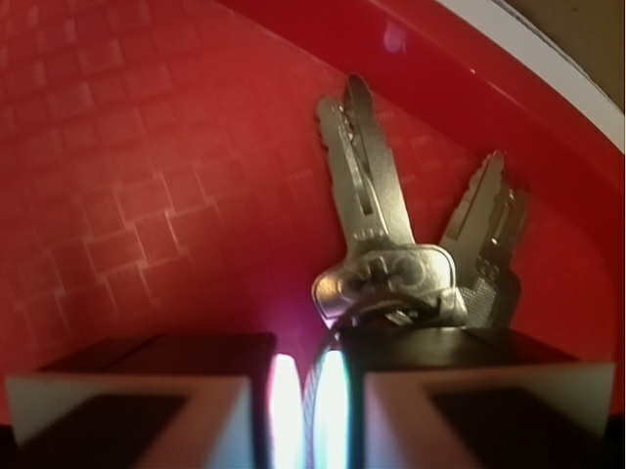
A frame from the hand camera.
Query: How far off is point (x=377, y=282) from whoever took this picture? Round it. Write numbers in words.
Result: seven centimetres
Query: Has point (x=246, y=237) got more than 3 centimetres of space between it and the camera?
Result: yes
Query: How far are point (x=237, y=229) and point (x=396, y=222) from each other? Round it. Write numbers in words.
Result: four centimetres
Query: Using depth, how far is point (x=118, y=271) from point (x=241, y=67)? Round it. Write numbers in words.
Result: six centimetres
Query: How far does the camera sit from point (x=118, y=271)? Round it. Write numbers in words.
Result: seven centimetres
